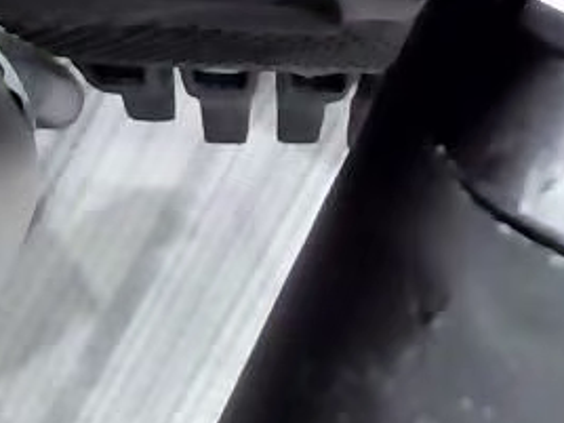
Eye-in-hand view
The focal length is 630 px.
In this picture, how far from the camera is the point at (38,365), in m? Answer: About 0.654 metres
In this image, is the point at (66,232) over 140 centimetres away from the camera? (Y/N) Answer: N
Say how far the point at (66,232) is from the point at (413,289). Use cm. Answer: About 61.5 centimetres
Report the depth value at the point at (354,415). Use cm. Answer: About 5.0 centimetres
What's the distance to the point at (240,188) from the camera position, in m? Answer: About 0.675 metres
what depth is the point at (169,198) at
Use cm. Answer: About 65.0 centimetres
